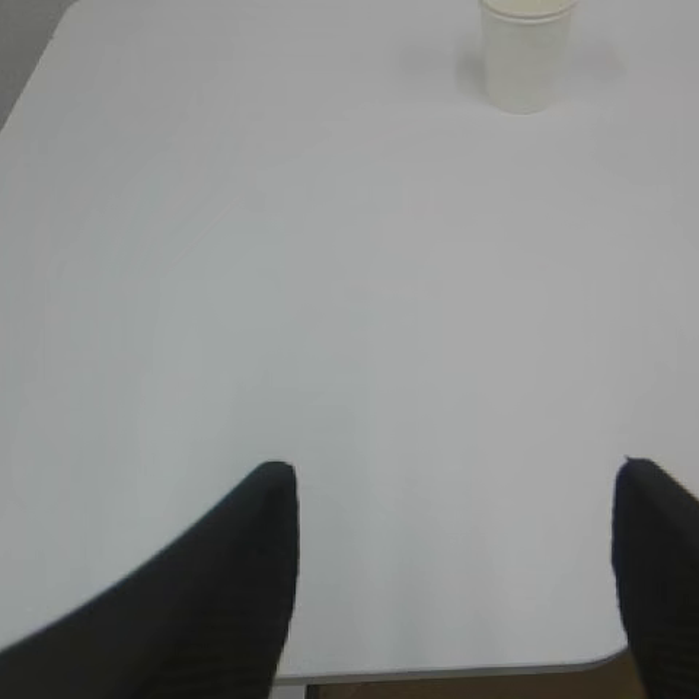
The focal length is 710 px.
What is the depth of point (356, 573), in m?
0.333
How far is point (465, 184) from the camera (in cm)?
50.3
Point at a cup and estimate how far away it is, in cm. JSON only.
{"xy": [527, 56], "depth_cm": 51.9}
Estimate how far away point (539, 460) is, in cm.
36.7
